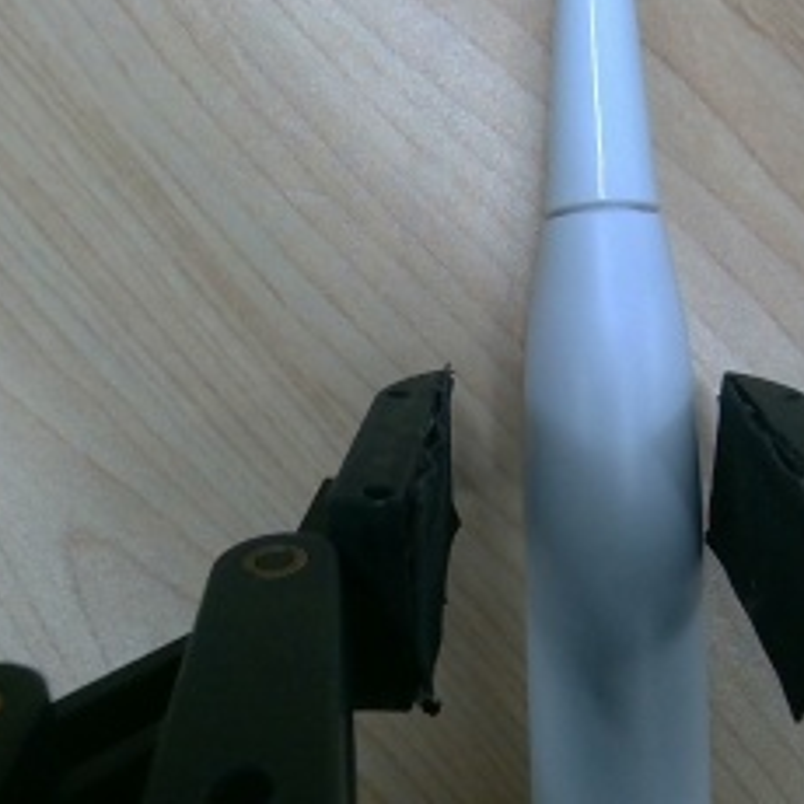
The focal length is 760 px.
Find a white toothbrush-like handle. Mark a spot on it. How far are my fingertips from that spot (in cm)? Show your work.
Where the fingertips would meet: at (579, 428), depth: about 11.2 cm
White toothbrush-like handle: at (609, 491), depth: about 8.6 cm
Forward = object depth - fingertip depth = 8.6 - 11.2 = -2.6 cm
Right of the fingertips: about 0.1 cm
Down from the fingertips: about 0.6 cm
Straight-line distance = sqrt(forward^2 + right^2 + down^2) = sqrt((-2.6)^2 + 0.1^2 + 0.6^2) = 2.7 cm
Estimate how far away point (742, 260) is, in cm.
11.7
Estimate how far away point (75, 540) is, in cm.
11.6
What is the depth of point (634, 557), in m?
0.086
